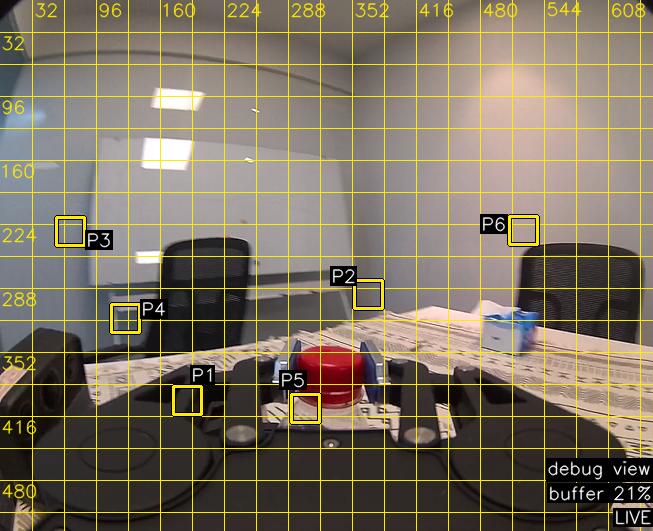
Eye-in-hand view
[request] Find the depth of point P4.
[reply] 1.34m
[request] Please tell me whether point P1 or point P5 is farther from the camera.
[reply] point P5
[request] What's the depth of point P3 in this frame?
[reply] 1.22m
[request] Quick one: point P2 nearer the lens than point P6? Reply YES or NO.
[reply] NO
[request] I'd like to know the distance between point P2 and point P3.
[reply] 2.07m
